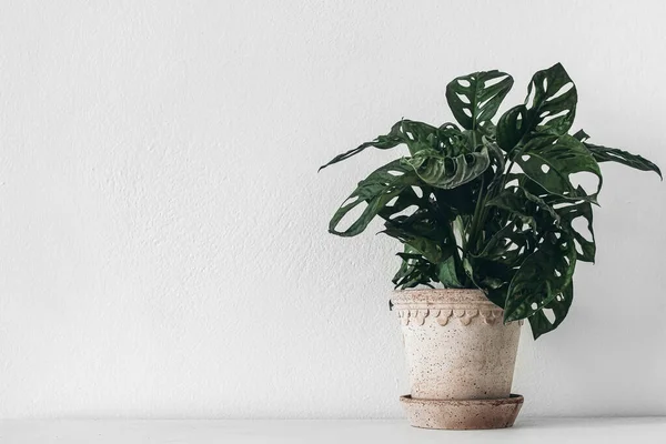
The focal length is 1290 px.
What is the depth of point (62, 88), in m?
1.961
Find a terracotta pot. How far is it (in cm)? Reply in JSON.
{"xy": [456, 353], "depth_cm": 171.8}
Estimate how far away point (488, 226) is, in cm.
174.5
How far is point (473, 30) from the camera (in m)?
1.977
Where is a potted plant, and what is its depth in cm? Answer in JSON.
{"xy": [482, 236], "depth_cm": 173.0}
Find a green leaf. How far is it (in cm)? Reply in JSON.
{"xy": [395, 139], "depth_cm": 174.7}
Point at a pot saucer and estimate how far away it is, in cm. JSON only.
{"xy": [462, 413], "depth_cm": 170.4}
